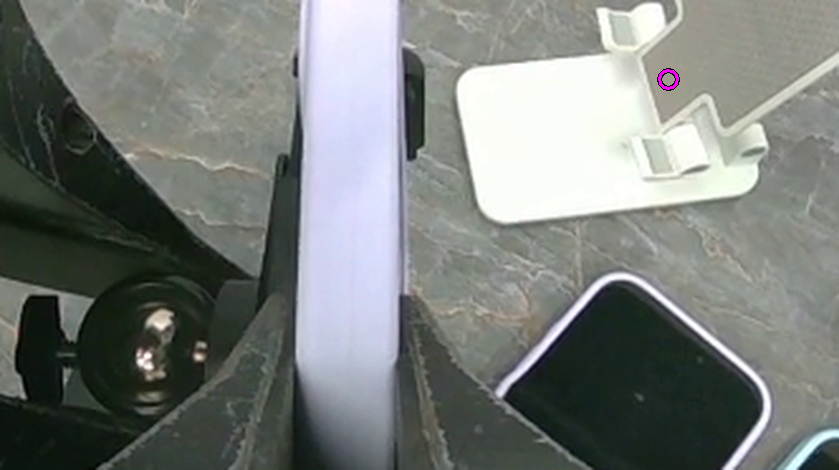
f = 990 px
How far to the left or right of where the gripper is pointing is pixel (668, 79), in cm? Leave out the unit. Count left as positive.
-11.1
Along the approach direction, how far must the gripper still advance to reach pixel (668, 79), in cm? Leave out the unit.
17.0
